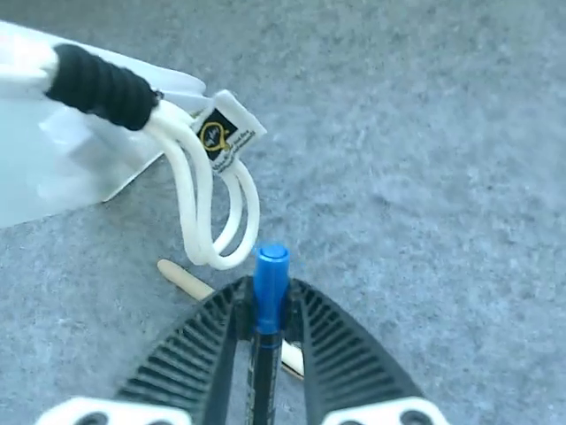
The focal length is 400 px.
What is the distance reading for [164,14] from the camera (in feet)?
1.059

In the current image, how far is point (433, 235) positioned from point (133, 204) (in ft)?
0.688

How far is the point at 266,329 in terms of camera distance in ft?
0.367

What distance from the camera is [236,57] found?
0.285 metres

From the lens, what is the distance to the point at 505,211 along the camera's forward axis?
197mm

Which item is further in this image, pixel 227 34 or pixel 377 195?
pixel 227 34

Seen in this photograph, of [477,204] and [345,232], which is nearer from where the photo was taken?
[477,204]

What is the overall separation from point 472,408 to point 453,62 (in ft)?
0.585

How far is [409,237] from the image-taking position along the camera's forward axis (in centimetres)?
21.2

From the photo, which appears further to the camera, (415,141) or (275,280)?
(415,141)

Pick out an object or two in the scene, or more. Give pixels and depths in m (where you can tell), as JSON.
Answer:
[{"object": "black collar", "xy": [99, 86]}, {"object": "blue-capped pen", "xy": [269, 292], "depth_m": 0.111}]

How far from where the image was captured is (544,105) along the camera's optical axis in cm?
20.1

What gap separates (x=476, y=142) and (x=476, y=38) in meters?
0.061

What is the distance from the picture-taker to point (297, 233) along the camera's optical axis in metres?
0.237

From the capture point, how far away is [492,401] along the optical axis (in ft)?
0.598

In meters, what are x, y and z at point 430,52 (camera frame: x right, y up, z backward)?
(0.078, 0.092, -0.230)

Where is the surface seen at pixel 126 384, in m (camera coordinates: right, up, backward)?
(-0.033, -0.034, -0.080)

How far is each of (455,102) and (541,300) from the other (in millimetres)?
109
